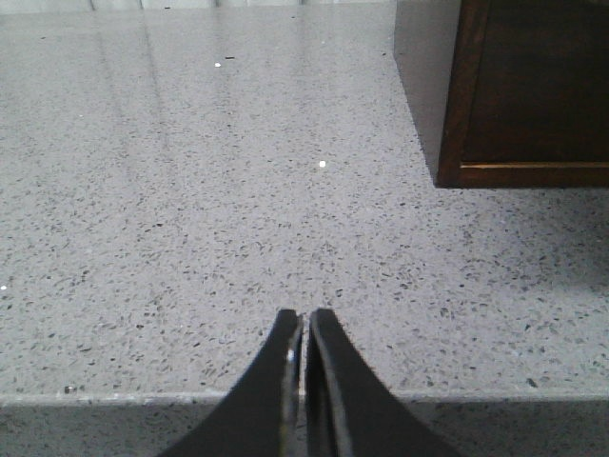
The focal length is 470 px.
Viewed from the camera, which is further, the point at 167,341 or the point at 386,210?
the point at 386,210

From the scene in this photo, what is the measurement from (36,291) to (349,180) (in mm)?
162

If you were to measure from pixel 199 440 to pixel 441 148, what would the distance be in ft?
0.676

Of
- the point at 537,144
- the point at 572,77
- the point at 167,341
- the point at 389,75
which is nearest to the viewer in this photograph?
the point at 167,341

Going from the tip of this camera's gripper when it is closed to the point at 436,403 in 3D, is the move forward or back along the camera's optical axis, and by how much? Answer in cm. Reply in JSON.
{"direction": "forward", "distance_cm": 3.7}

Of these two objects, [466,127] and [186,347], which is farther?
[466,127]

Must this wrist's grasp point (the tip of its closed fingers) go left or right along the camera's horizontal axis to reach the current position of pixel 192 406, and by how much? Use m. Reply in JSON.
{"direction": "left", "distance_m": 0.037}

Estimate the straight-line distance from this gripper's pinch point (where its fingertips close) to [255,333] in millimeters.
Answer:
65

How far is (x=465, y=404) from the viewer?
15.3 cm

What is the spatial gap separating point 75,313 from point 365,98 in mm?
256

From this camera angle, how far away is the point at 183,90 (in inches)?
15.44

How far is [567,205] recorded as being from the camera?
9.27 inches

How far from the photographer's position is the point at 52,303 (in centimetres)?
19.5

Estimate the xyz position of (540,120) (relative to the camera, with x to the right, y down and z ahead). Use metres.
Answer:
(0.113, -0.043, 0.226)

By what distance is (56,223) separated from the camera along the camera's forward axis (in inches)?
9.57

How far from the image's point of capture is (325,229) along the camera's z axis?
228mm

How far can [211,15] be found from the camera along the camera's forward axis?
0.613 metres

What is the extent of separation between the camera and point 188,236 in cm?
22.8

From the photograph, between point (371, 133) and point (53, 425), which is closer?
point (53, 425)

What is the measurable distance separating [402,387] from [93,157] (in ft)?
0.784

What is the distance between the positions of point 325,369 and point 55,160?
0.277 m

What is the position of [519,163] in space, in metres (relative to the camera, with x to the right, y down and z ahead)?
(0.109, -0.023, 0.240)

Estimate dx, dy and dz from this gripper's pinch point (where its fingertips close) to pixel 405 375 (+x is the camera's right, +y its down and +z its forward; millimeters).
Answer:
(35, 23, 43)

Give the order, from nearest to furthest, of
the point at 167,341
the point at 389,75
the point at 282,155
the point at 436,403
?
the point at 436,403 → the point at 167,341 → the point at 282,155 → the point at 389,75

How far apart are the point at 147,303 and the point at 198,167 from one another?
112mm

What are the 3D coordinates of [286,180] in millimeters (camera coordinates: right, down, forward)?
(-10, -17, 268)

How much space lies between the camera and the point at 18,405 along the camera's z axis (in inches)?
6.22
